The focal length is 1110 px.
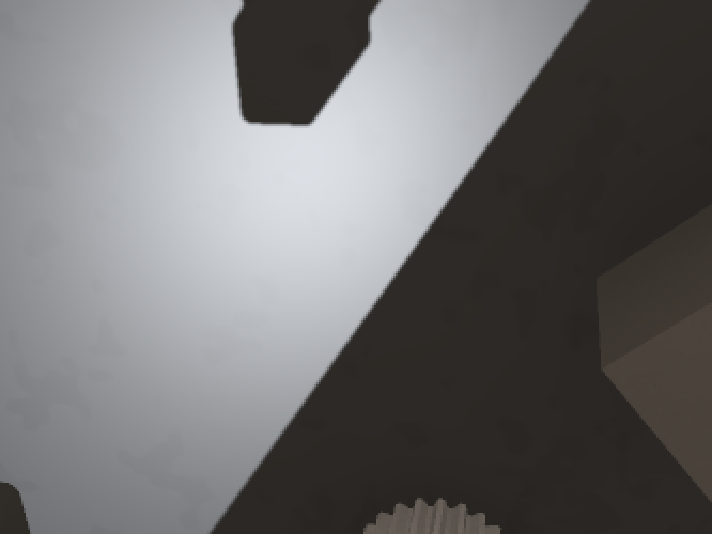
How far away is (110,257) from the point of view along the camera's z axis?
192 millimetres

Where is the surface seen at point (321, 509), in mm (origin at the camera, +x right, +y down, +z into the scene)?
(-6, 46, 209)

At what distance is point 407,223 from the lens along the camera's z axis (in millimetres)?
180

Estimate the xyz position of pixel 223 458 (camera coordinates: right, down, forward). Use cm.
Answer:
(-2.4, 3.5, 20.7)

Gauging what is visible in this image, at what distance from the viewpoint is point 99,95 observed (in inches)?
7.07

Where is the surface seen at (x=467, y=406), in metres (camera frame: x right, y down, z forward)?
(0.020, 0.025, 0.194)

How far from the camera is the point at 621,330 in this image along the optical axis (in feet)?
0.519

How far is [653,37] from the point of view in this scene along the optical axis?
16.1cm

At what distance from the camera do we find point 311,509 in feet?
0.685

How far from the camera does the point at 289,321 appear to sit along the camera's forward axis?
0.629 feet

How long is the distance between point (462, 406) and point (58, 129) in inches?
3.16

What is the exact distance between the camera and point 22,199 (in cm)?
19.0

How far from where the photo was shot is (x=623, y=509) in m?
0.198
